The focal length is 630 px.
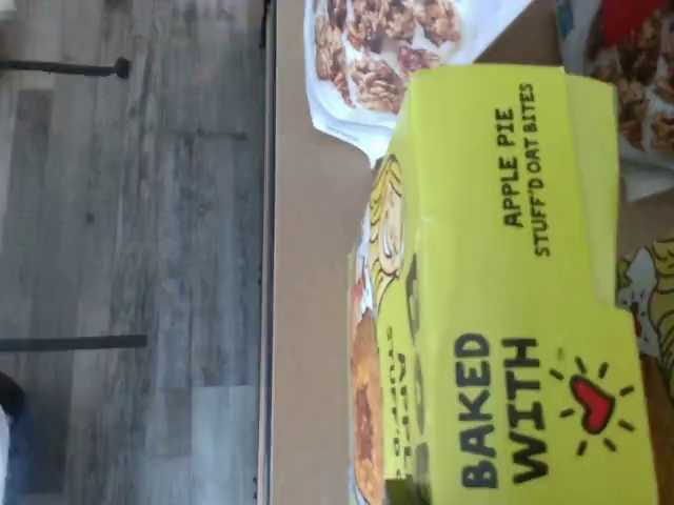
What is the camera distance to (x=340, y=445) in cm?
26.7

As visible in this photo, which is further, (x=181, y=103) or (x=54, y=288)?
(x=181, y=103)

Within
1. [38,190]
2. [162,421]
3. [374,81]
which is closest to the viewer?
[374,81]

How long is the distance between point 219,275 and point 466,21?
85.7 centimetres

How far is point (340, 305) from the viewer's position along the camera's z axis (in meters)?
0.282

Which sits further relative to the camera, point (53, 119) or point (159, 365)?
point (53, 119)

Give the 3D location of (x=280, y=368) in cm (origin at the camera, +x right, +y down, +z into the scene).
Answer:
(-2.8, 4.5, 27.2)

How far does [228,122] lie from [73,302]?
15.26 inches

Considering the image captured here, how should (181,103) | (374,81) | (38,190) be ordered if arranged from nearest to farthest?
(374,81) → (38,190) → (181,103)

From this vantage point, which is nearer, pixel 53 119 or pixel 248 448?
pixel 248 448

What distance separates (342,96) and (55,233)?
0.858 m

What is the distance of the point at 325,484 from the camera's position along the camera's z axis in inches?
10.31

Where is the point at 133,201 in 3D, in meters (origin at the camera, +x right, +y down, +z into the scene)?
(-0.344, -0.101, 1.029)

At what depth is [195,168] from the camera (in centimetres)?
106.0

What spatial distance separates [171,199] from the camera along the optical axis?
1039 mm

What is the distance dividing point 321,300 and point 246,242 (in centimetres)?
77.2

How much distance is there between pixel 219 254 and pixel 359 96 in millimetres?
794

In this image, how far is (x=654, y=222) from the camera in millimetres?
316

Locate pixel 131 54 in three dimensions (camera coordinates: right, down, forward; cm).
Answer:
(-37.1, -36.2, 110.3)

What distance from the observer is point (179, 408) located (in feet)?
3.120

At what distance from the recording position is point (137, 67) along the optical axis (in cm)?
109.7

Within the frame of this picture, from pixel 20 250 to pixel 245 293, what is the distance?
348 millimetres

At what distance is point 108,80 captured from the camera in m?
1.083
